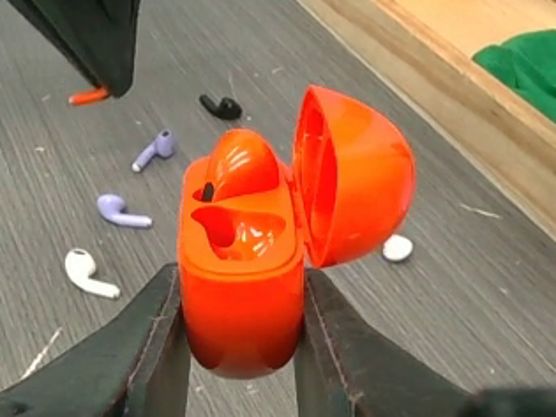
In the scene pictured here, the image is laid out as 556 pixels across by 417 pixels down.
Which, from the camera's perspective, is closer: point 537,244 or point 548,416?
point 548,416

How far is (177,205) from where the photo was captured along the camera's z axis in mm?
393

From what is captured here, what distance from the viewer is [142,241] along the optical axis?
1.213 feet

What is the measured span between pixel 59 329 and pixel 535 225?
0.271m

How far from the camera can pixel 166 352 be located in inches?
4.14

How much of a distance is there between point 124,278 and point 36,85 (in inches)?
7.52

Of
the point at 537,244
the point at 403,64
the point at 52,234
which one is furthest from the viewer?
the point at 403,64

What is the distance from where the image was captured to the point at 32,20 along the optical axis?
0.341m

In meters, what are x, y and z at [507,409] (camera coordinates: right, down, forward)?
(0.011, 0.010, 0.034)

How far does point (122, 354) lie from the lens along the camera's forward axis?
3.75 inches

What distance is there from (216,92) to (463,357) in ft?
0.819

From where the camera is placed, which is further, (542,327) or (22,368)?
(542,327)

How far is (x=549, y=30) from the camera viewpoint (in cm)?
54.2

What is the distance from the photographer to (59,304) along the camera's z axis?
1.093ft

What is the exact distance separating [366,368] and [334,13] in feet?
1.605

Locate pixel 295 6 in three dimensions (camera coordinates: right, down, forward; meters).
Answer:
(0.015, -0.172, 0.588)

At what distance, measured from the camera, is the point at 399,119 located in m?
0.476
